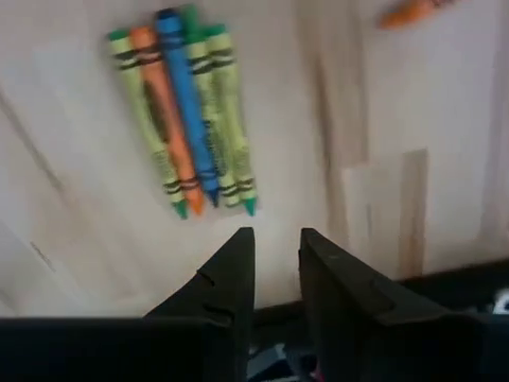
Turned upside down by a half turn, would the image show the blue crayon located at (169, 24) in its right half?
Yes.

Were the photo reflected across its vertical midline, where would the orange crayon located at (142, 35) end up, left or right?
Right.

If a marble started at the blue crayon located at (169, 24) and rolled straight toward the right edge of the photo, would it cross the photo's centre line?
Yes.

